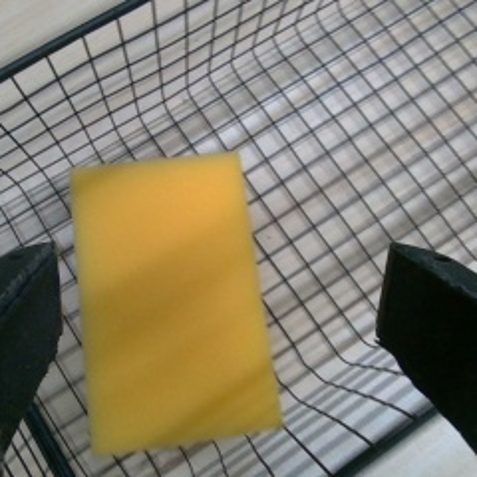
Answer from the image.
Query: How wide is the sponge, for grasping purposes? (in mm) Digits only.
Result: 66
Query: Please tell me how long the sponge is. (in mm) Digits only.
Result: 105
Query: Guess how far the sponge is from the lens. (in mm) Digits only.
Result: 160
